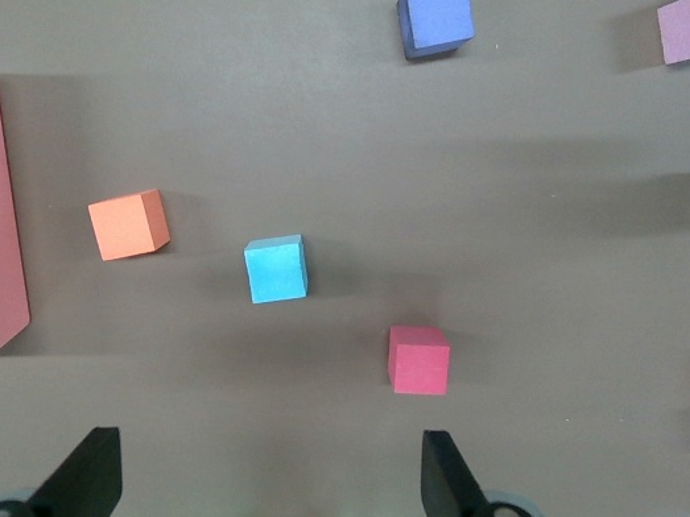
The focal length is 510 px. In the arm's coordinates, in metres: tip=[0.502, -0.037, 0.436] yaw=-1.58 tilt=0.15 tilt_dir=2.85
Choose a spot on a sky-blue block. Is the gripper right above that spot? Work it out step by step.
Sky-blue block: pixel (277, 269)
Spot straight below the gripper: (313, 214)
Gap right in the image ≈ -0.037 m
Gap up in the image ≈ -0.047 m
Image right, in the arm's axes = (cos(yaw), sin(yaw)) = (cos(-1.58), sin(-1.58)) = (-0.009, -1.000)
Image up, in the arm's axes = (-sin(yaw), cos(yaw)) = (1.000, -0.009)
Move = gap right × image right + gap up × image up = -0.037 × (-0.009, -1.000) + (-0.047) × (1.000, -0.009) = (-0.047, 0.037) m
New position = tip + move = (0.502, -0.037) + (-0.047, 0.037) = (0.455, 0.000) m
Distance to move = √((-0.047)² + 0.037²) = 0.060 m
Lined up (within 0.02 m)? 0.060 ≥ 0.02, so no
